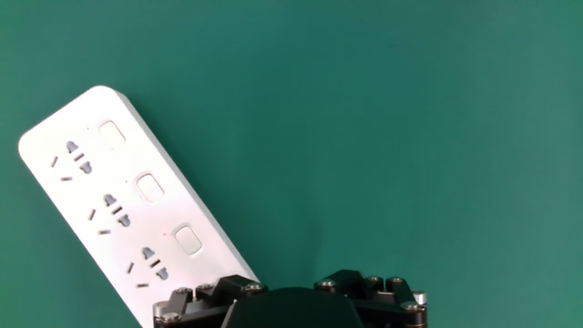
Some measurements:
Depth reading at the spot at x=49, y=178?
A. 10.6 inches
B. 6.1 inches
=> A
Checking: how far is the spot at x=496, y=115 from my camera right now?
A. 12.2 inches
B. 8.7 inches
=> A
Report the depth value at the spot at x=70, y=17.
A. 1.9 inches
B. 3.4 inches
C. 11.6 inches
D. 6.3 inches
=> C
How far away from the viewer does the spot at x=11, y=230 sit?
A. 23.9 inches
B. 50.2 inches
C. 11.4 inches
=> C
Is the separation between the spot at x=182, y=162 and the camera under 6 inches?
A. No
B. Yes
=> A
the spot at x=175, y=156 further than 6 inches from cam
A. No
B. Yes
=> B
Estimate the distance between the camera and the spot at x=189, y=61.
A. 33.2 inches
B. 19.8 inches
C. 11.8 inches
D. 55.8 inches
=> C
